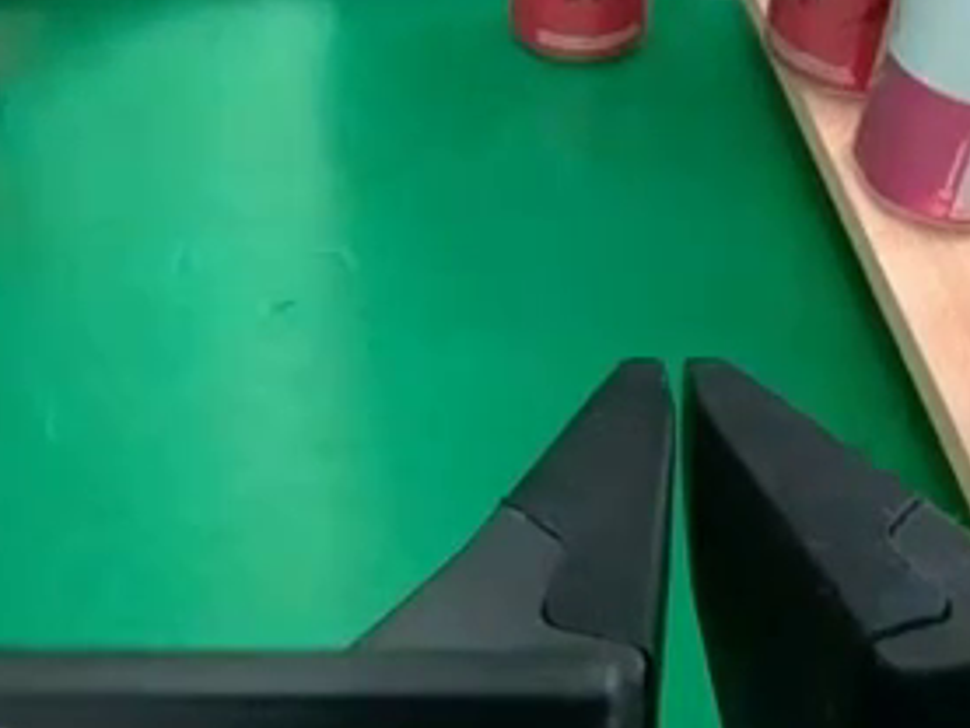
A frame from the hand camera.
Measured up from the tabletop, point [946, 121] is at 0.092 meters.
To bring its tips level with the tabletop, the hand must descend 0.224 meters.
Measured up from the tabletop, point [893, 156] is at 0.069 meters.
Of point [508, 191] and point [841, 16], point [508, 191] is lower.
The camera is 0.313 meters above the tabletop.
